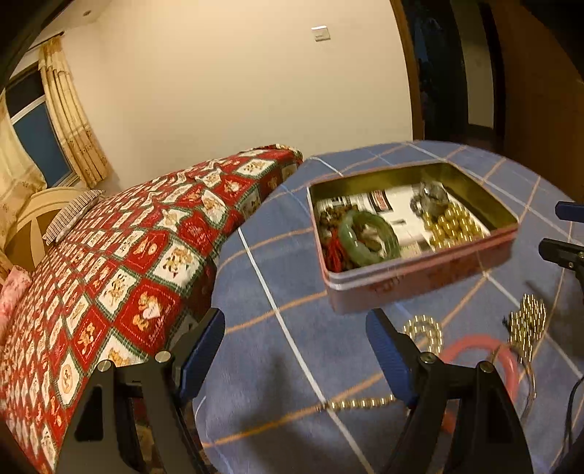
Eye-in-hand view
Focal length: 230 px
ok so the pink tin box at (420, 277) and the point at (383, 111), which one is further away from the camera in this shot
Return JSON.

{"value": "point at (383, 111)"}

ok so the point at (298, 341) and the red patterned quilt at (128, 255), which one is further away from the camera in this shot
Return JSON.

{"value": "red patterned quilt at (128, 255)"}

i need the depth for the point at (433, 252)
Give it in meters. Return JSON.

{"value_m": 0.141}

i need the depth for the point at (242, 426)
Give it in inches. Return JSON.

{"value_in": 4.4}

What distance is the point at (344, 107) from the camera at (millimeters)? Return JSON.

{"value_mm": 1130}

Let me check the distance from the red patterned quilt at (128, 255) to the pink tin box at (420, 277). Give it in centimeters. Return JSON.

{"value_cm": 44.2}

